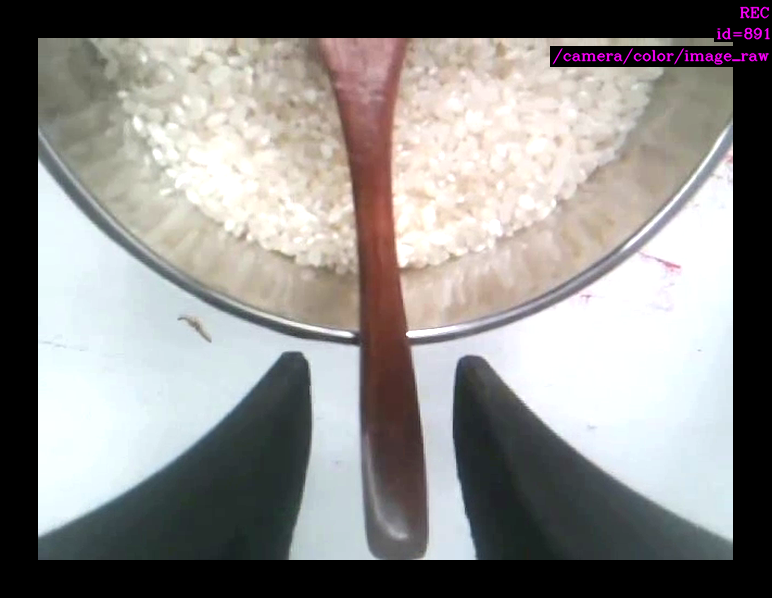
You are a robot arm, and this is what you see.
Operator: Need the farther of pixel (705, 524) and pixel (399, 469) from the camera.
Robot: pixel (705, 524)
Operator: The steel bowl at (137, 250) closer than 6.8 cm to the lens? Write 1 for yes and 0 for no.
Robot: 0
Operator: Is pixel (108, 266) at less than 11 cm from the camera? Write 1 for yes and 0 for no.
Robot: 0
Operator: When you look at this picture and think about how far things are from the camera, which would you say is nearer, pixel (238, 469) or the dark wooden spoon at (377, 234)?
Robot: pixel (238, 469)
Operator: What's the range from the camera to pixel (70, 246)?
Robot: 17.3 cm
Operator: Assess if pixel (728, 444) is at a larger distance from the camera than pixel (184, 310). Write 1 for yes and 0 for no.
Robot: 1
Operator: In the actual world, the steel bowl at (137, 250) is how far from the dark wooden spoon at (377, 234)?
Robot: 4.7 cm
